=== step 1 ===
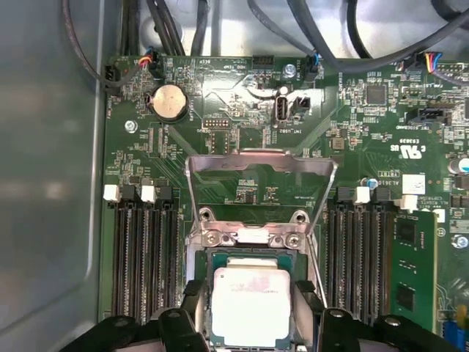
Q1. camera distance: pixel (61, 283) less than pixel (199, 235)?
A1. yes

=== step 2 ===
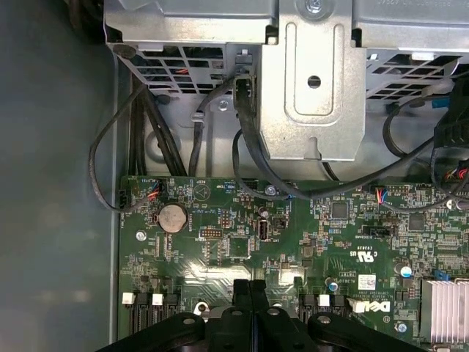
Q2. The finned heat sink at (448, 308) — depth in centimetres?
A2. 20.6

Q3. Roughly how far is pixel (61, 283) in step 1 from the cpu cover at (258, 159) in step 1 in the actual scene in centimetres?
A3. 12.1

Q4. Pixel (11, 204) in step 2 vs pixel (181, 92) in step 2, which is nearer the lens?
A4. pixel (11, 204) in step 2

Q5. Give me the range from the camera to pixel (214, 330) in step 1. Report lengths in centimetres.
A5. 16.1

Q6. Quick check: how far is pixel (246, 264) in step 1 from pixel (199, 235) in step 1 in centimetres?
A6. 3.1

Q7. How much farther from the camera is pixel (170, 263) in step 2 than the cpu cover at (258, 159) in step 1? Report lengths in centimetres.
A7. 4.2

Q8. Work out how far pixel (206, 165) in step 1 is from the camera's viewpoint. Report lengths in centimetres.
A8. 17.0

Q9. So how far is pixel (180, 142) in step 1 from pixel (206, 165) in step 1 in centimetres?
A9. 2.2

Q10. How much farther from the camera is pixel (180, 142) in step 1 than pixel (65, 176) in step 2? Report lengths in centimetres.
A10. 3.0

